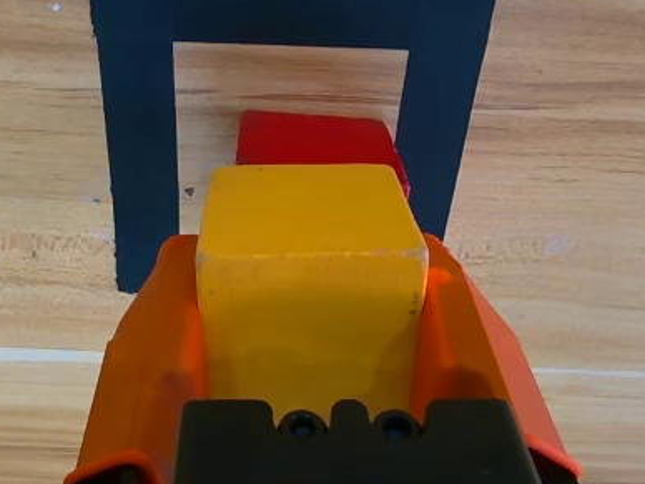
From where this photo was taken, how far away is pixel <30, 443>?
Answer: The depth is 9.7 in.
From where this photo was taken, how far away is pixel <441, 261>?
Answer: The depth is 5.2 in.
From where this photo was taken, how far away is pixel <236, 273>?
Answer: The depth is 4.5 in.
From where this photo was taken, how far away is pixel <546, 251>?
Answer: The depth is 8.3 in.
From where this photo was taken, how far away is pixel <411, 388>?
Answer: The depth is 5.1 in.
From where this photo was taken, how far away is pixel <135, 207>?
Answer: The depth is 7.6 in.
